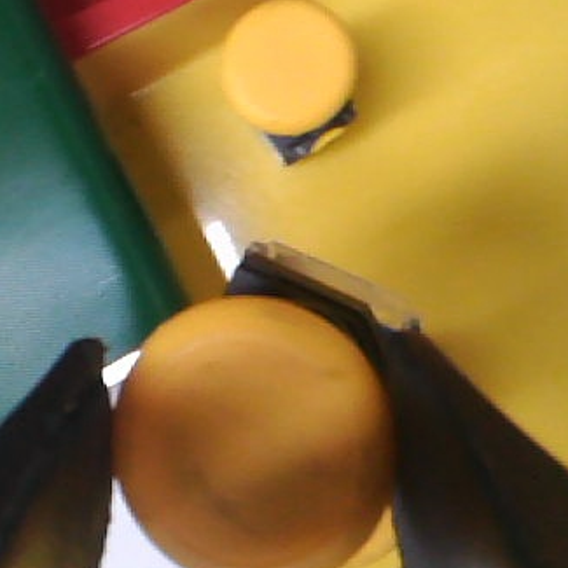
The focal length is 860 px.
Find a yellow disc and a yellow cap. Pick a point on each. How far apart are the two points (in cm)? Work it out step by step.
Yellow disc: at (256, 432), depth ≈ 10.3 cm
Yellow cap: at (287, 53), depth ≈ 23.6 cm
Gap in the image plane ≈ 6.4 cm
Depth gap = 23.6 - 10.3 = 13.3 cm
Distance = √(gap in the image plane² + depth gap²) = √(6.4² + 13.3²) = 14.8 cm
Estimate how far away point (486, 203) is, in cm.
30.4
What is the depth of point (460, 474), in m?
0.083
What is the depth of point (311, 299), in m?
0.115
